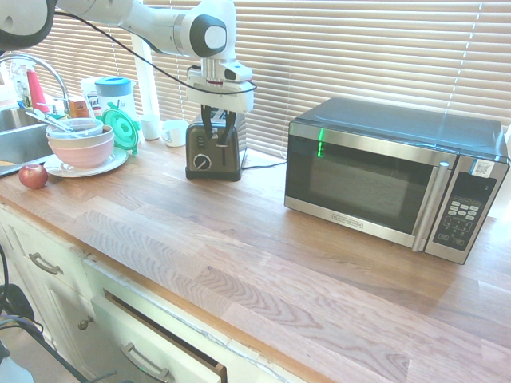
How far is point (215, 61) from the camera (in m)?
0.750
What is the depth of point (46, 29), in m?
0.372
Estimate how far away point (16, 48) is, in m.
0.361
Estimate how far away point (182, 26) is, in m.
0.648
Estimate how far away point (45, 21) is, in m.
0.366
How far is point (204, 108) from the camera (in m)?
0.865
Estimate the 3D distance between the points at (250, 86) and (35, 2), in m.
0.488
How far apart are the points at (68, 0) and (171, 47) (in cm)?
26.7
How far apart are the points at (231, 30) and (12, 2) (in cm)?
48.2
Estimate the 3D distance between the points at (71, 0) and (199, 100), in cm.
42.3
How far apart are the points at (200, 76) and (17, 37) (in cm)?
50.1
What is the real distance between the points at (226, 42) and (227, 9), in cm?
7.2
